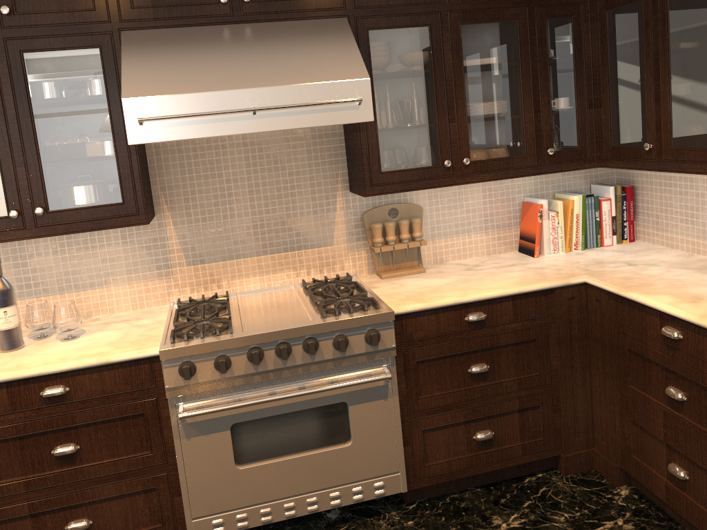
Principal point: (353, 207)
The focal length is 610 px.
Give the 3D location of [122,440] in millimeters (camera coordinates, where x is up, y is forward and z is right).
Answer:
(-890, 2325, -881)

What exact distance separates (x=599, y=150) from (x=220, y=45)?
1.86 metres

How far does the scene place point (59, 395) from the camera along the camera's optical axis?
2.24m

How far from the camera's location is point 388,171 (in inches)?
109

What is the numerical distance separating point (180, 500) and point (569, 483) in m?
1.67

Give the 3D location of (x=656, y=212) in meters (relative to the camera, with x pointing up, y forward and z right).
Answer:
(-0.02, 3.09, 1.53)

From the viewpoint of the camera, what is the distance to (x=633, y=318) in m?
2.42

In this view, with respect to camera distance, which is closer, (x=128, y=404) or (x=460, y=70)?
(x=128, y=404)

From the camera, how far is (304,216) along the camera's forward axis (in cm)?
299

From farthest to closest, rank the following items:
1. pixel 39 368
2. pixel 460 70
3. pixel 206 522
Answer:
1. pixel 460 70
2. pixel 206 522
3. pixel 39 368

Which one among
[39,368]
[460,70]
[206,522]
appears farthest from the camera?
[460,70]

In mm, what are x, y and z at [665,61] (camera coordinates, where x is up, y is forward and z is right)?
(598, 2491, 1274)

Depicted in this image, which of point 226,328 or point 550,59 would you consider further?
point 550,59

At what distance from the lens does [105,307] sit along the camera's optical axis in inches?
111

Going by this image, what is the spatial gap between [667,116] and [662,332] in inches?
35.3

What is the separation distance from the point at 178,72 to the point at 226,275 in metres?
1.05

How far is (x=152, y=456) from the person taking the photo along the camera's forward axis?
235cm

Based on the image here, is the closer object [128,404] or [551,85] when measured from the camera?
[128,404]

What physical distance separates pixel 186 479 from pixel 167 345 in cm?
55

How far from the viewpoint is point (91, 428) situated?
7.53 feet

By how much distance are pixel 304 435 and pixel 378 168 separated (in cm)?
118

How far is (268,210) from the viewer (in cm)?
295

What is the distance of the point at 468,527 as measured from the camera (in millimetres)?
2483
